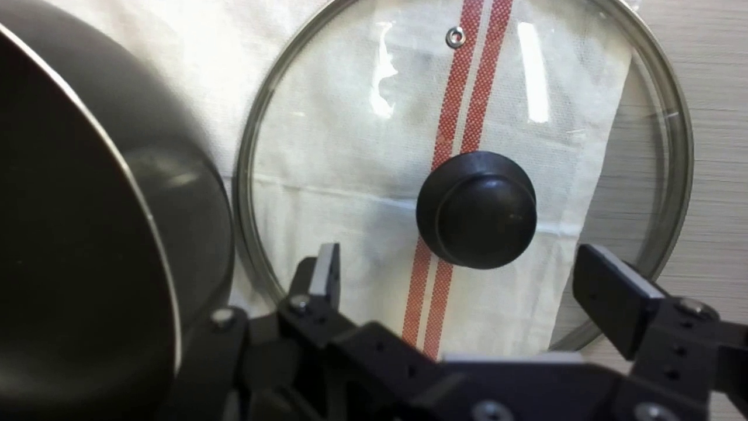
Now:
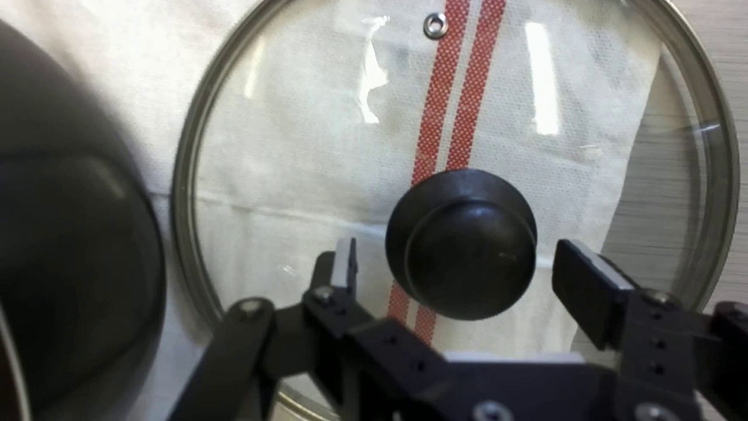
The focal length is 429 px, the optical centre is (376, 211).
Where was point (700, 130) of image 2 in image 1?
[663, 117]
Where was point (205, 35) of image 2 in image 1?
[262, 44]
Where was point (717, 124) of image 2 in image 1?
[676, 112]
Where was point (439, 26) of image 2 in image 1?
[458, 37]
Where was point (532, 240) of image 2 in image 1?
[533, 205]
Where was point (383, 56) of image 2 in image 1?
[409, 60]
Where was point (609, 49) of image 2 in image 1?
[591, 53]
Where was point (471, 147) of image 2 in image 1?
[481, 133]
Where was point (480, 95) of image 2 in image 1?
[488, 91]
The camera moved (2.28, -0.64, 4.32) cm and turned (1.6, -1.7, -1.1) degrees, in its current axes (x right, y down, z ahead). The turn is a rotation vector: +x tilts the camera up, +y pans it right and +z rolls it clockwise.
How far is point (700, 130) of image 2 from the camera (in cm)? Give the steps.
Match in image 1: (663, 117)
Lens distortion: small
Corrected for the turn = (663, 117) rotated by (-1.6, 1.7, 1.1) degrees = (682, 133)
Disparity in x = 682 - 700 = -18 px
Pixels from centre = 682 - 376 = 306 px
Depth = (focal length * move right - pixels from centre * move ahead) / disparity = (429 * 2.28 - 306 * 4.32) / (-18) = (978.12 - 1321.92) / (-18) = -343.8 / (-18) = 19.1 cm
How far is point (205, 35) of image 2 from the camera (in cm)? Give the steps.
Match in image 1: (262, 44)
Lens distortion: small
Corrected for the turn = (262, 44) rotated by (-1.6, 1.7, 1.1) degrees = (280, 57)
Disparity in x = 280 - 205 = 75 px
Pixels from centre = 280 - 376 = -96 px
Depth = (focal length * move right - pixels from centre * move ahead) / disparity = (429 * 2.28 - (-96) * 4.32) / 75 = (978.12 - (-414.72)) / 75 = 1392.84 / 75 = 18.6 cm
